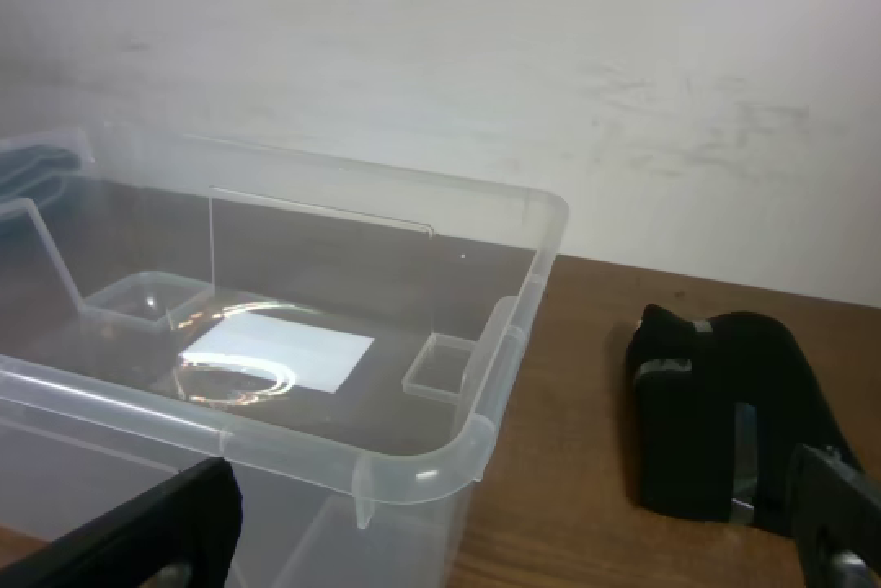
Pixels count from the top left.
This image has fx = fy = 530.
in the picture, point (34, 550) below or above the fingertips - below
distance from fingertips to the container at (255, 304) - 412 mm
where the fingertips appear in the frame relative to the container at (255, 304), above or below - below
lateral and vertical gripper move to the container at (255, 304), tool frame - left: 205 mm / down: 126 mm
